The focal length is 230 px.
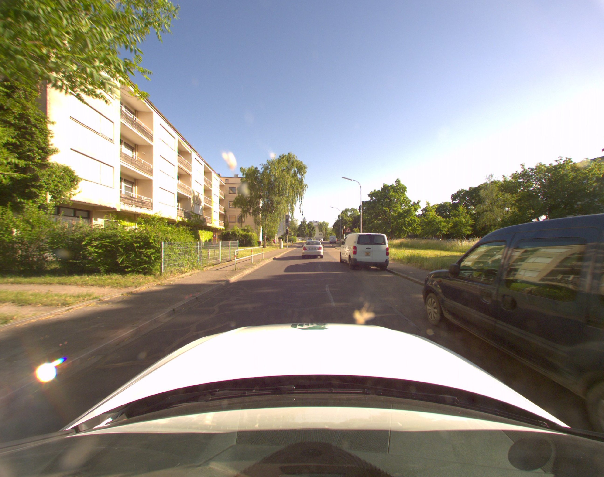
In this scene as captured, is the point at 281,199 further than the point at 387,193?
No

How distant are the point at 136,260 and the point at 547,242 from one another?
32.8 feet

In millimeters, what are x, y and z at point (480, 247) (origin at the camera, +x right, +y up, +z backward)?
(2344, -134, -3040)

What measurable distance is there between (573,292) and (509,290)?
617 millimetres

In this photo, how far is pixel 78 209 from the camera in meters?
13.3

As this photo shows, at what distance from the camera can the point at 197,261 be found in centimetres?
1053

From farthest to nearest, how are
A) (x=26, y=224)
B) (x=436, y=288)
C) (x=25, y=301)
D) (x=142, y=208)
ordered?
(x=142, y=208)
(x=26, y=224)
(x=25, y=301)
(x=436, y=288)

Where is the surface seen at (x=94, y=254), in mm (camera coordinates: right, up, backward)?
(-7134, -580, -7613)

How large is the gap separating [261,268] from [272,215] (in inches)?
760

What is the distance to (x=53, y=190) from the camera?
10.1 m

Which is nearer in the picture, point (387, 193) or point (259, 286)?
point (259, 286)

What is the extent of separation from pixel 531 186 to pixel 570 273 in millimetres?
41710

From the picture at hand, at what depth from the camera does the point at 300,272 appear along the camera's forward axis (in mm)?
10485

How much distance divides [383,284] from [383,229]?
38.9m

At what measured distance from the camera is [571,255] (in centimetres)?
191

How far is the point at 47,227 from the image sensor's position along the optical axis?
8.08m

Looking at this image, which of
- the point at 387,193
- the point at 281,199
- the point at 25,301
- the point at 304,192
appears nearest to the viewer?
the point at 25,301

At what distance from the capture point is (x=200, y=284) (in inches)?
297

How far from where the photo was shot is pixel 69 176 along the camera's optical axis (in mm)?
11001

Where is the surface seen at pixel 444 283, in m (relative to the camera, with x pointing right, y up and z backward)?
(2.26, -0.76, -3.71)

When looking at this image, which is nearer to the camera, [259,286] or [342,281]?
[259,286]

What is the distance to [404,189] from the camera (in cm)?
4658

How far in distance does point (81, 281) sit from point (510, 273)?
33.4 ft
